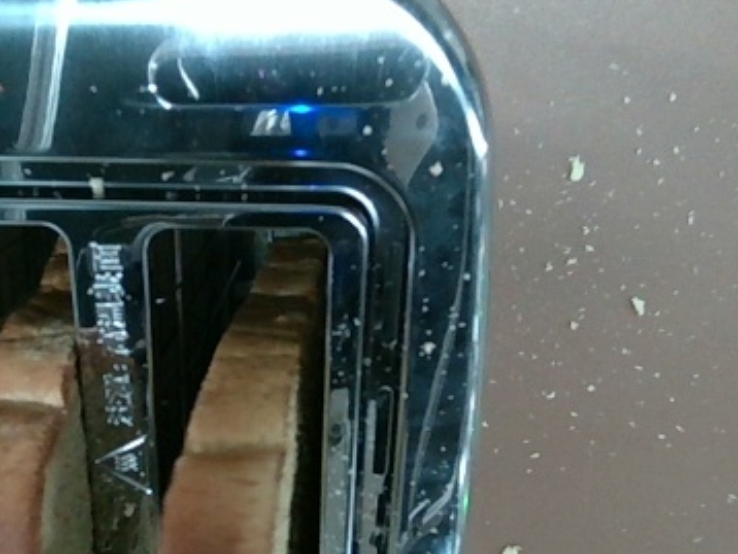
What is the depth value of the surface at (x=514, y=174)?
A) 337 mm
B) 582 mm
A
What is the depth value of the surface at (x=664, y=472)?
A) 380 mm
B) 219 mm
A
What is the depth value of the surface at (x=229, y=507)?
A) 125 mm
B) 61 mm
A
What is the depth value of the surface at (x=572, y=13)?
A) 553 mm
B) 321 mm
B
